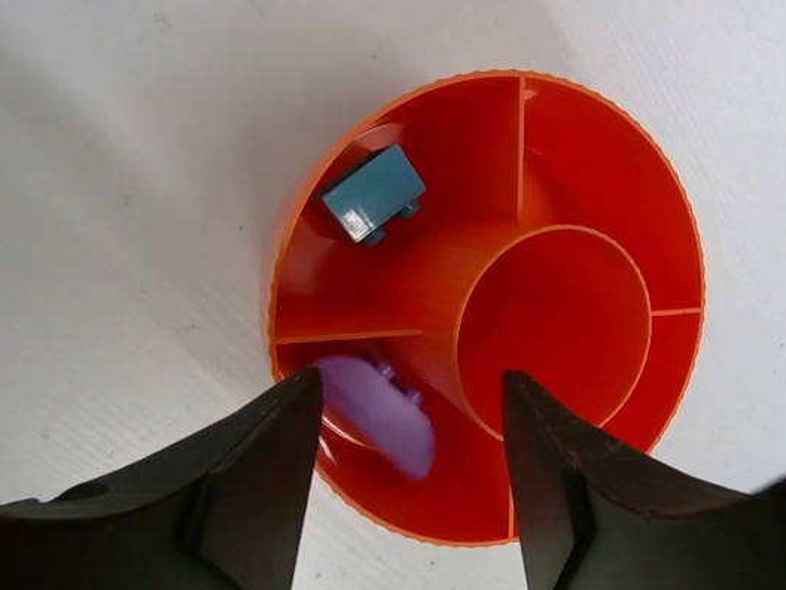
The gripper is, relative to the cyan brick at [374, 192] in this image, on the right.
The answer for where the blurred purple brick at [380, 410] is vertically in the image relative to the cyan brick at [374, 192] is down.
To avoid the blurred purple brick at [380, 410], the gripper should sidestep right.
